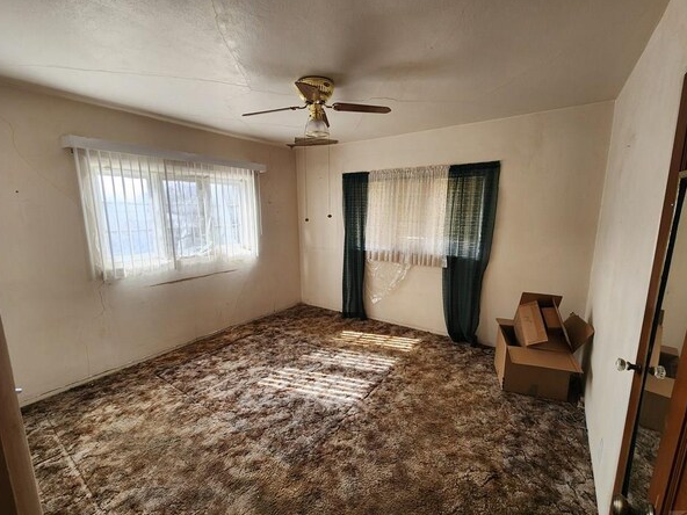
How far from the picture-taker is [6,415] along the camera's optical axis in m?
0.44

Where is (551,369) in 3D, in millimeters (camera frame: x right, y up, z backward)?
(1514, -817, -2213)

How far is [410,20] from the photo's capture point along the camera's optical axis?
1.40m

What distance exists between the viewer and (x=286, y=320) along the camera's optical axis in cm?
393

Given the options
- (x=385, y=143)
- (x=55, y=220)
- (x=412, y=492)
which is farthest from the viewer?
(x=385, y=143)

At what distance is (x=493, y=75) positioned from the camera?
1.95 meters

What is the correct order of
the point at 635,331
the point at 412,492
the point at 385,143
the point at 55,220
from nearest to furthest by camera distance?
the point at 635,331 → the point at 412,492 → the point at 55,220 → the point at 385,143

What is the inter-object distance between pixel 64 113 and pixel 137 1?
159 cm

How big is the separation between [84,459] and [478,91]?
3426mm

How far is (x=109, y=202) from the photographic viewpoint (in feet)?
8.21

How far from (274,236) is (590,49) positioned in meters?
3.40

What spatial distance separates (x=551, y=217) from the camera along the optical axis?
2715mm

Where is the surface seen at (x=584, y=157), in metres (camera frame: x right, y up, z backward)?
(1.97, 0.82, -2.52)

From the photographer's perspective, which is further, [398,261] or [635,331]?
[398,261]

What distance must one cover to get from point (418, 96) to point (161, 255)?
263 centimetres

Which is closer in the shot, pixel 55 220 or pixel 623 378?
pixel 623 378

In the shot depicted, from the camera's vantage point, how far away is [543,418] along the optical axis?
6.82ft

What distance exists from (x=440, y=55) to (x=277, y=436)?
2450mm

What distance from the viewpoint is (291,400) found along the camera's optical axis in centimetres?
229

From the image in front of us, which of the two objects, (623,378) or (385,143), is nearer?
(623,378)

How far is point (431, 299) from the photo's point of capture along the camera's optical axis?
347cm

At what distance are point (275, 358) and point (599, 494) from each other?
7.88ft

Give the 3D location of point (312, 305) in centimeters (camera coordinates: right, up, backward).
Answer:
(-45, -72, -451)
